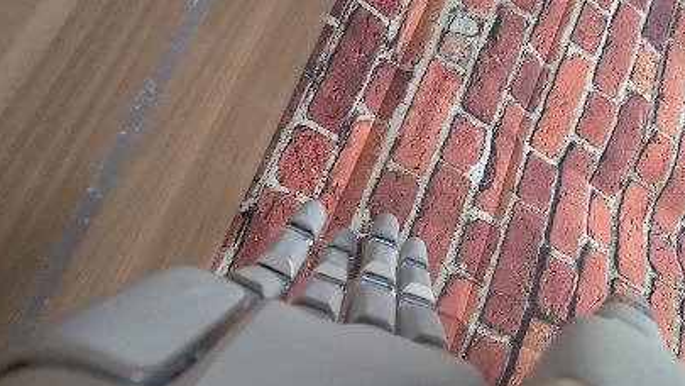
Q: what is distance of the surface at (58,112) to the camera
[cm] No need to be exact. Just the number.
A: 21
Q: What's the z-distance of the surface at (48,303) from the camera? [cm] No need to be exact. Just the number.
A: 25
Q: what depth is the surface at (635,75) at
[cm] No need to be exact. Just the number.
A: 62
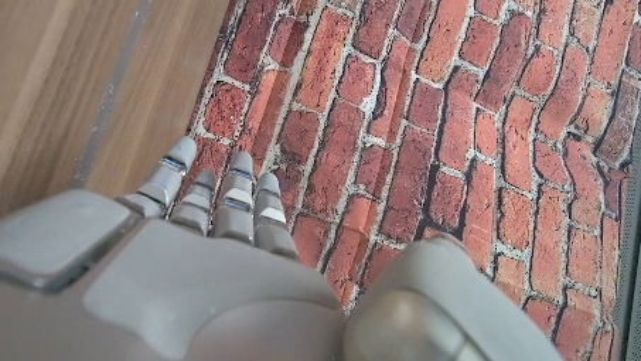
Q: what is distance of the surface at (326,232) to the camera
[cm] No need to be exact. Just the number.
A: 55
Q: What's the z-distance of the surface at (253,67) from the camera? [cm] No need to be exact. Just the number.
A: 53
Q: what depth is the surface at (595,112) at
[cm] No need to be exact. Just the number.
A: 71
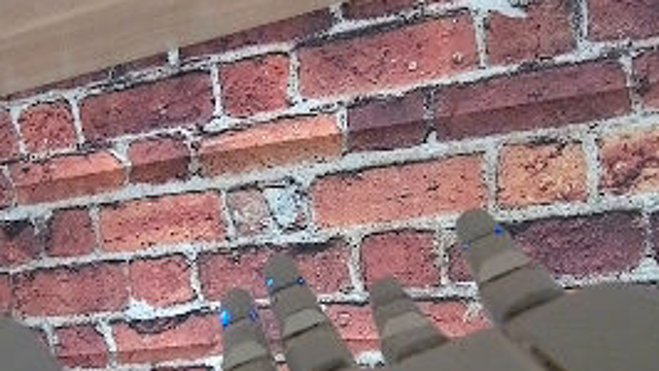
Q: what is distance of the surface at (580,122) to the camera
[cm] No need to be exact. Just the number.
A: 60
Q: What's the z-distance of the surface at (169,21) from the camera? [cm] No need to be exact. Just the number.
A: 56
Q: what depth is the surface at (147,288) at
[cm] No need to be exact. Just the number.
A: 68
